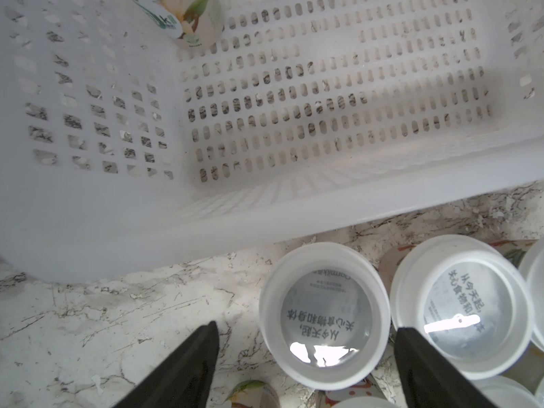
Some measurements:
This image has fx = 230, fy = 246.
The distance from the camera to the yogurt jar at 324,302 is 4.9 inches.
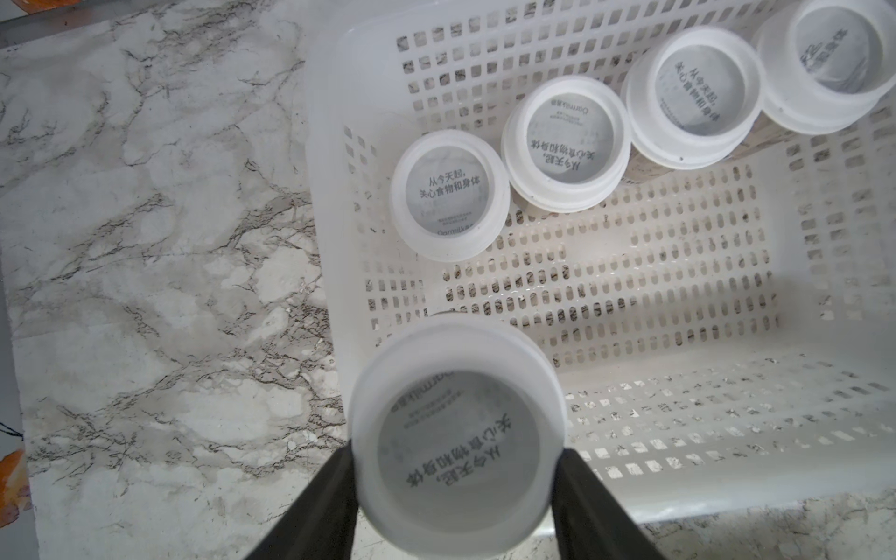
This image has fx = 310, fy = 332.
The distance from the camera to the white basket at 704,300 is 9.7 inches.
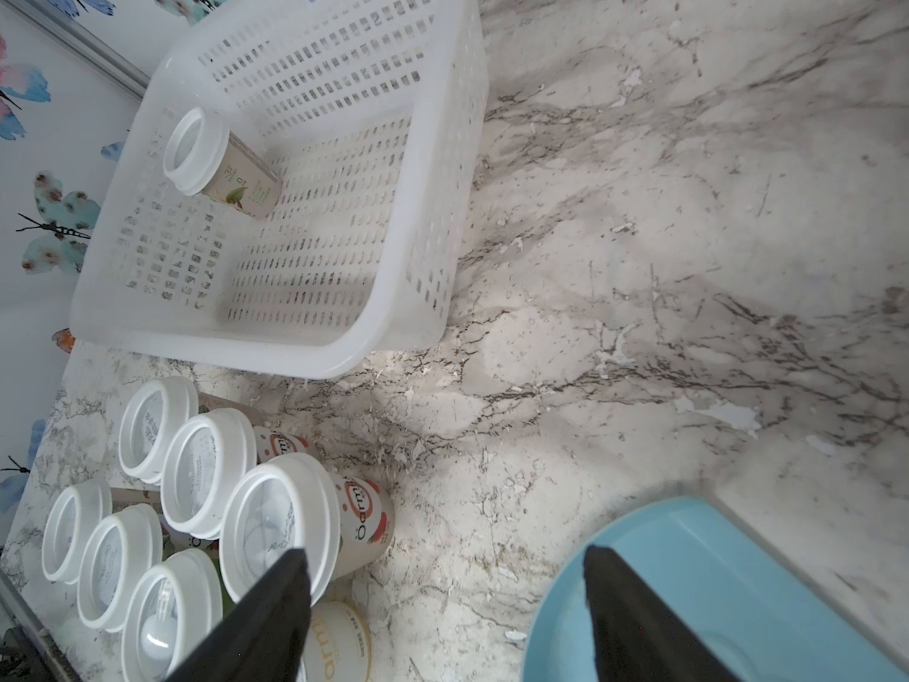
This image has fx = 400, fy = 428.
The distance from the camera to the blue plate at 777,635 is 5.9 inches.
